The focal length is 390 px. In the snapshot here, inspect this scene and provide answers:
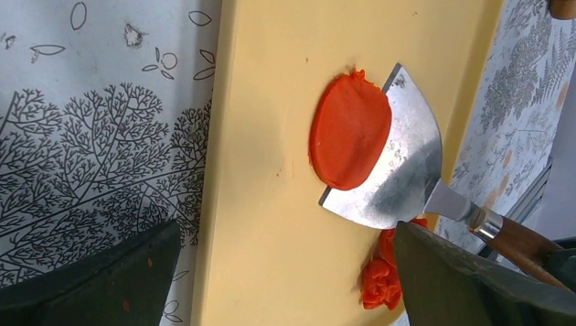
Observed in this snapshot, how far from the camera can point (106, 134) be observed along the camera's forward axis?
0.124 metres

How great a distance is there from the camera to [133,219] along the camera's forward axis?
139mm

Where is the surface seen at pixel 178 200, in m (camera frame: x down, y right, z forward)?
(0.014, -0.042, 0.150)

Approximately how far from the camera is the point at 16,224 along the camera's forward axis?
0.370 feet

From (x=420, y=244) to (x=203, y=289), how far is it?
9.4 cm

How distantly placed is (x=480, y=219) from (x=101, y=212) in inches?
8.52

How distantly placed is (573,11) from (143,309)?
43.6 cm

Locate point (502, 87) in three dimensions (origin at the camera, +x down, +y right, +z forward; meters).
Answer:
(-0.069, 0.197, 0.362)

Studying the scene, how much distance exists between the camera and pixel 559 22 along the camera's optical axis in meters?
0.424

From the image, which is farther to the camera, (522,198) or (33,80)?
(522,198)

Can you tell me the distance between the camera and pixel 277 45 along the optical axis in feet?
0.518

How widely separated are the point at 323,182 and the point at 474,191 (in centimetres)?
26.3

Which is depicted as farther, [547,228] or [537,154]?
[547,228]

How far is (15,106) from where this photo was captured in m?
0.105

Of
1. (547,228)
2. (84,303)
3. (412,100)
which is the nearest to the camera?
(84,303)

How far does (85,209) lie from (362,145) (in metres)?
0.138

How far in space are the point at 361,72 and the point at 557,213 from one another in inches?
25.51

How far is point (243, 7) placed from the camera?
142 millimetres

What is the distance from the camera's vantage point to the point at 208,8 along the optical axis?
0.135m

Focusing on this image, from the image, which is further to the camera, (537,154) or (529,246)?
(537,154)

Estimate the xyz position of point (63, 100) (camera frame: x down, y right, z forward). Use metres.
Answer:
(-0.018, -0.064, 0.112)

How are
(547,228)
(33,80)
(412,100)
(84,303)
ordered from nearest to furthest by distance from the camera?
(84,303), (33,80), (412,100), (547,228)

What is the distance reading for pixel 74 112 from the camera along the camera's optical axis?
4.54 inches
